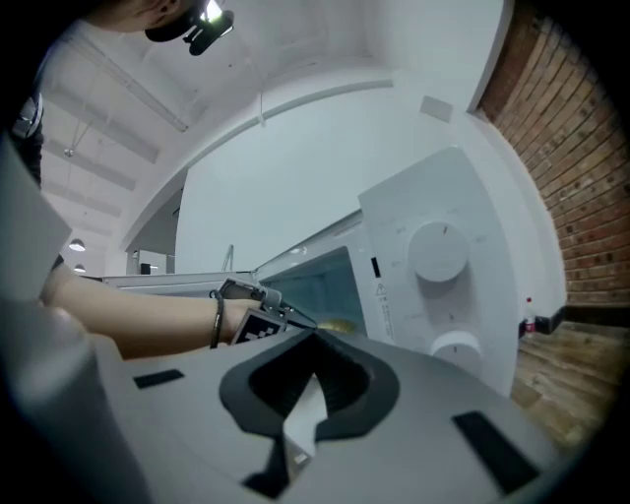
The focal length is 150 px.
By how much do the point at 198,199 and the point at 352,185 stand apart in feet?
4.279

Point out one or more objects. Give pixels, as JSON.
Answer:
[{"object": "dark wristband", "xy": [217, 323]}]

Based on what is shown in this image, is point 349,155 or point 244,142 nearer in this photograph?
point 349,155

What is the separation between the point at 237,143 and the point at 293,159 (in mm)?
750

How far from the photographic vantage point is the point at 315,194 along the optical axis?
0.774m

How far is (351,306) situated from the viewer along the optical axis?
482 mm

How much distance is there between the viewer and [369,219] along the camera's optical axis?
0.420ft

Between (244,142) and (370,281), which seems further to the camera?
(244,142)

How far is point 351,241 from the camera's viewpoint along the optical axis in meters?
0.171

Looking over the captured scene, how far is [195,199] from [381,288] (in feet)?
5.274

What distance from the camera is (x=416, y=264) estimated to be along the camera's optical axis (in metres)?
0.092

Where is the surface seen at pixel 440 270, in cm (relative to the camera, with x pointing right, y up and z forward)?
(8.1, -1.0, 8.0)

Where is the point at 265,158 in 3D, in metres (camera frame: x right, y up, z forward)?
(-0.369, 0.691, 0.933)

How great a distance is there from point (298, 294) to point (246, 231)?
1.940 feet

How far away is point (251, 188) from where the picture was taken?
2.982 ft

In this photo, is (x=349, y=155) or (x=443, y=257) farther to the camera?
(x=349, y=155)

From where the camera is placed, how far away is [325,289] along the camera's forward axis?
20.85 inches

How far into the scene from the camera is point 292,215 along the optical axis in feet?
2.582
